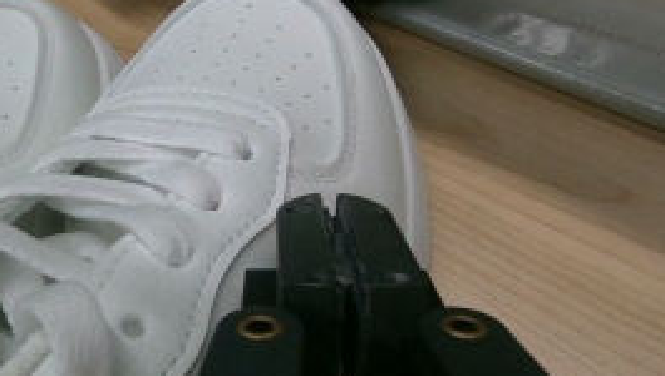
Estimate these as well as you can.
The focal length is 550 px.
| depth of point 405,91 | 212 mm |
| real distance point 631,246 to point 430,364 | 125 mm |
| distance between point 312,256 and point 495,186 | 116 mm |
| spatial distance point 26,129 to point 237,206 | 100 mm |
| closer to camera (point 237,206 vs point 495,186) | point 237,206 |
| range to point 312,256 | 83 mm |
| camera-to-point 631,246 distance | 166 mm |
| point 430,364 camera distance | 66 mm |
